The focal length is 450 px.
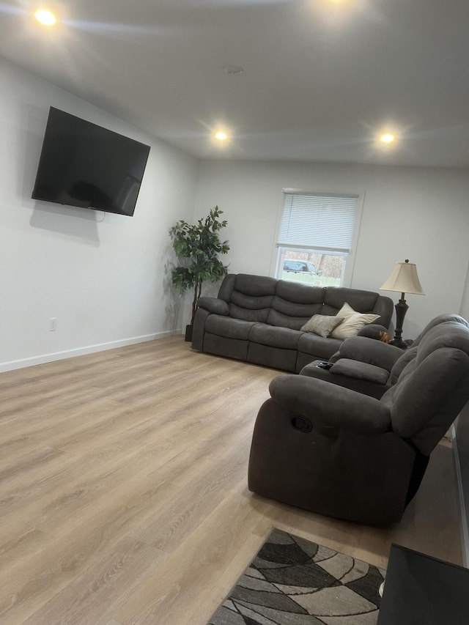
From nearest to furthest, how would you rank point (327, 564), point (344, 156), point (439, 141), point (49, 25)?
point (327, 564) < point (49, 25) < point (439, 141) < point (344, 156)

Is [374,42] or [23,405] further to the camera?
[23,405]

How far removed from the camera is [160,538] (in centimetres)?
189

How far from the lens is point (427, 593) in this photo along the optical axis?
105cm

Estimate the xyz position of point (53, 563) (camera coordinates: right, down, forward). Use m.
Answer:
(-0.66, 0.92, 1.67)

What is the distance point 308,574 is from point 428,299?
428 centimetres

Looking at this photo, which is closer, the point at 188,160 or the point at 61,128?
the point at 61,128

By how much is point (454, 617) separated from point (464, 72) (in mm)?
2980

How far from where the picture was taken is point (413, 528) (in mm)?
2189

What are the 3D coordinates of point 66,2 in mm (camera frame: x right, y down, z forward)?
(-947, -1745, 2561)

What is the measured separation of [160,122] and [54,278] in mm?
1937

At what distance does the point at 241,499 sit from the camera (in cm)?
228

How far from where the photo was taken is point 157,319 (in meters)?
6.06

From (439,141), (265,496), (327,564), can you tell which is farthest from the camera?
(439,141)

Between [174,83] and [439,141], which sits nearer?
[174,83]

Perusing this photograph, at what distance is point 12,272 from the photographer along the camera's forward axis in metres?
3.86

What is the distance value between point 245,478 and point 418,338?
180 centimetres

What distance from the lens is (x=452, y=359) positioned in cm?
182

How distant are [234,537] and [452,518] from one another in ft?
3.91

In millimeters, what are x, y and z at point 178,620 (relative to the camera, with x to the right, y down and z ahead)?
(-180, 991, 1461)

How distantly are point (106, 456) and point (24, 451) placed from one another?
44 centimetres

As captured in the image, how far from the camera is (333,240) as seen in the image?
5.80 meters

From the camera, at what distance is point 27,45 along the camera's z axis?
3217mm
